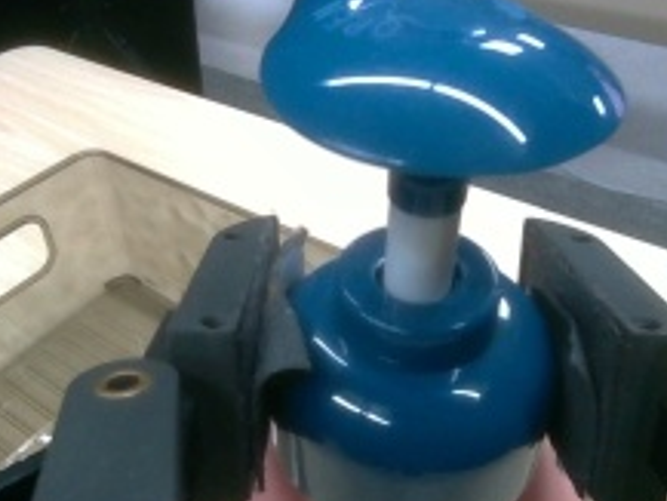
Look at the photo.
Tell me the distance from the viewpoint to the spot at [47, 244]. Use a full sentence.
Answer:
From where the picture was taken, the spot at [47, 244] is about 30.0 cm away.
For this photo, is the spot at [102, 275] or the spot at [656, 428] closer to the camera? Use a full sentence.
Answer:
Of the two, the spot at [102, 275] and the spot at [656, 428], the one nearest the camera is the spot at [656, 428].
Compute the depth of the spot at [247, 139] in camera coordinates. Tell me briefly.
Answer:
The spot at [247, 139] is at a depth of 46.0 cm.
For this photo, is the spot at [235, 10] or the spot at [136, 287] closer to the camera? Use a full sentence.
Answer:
Of the spot at [235, 10] and the spot at [136, 287], nearest the camera position is the spot at [136, 287].
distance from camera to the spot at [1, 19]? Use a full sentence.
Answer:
The spot at [1, 19] has a depth from the camera of 120.5 cm.
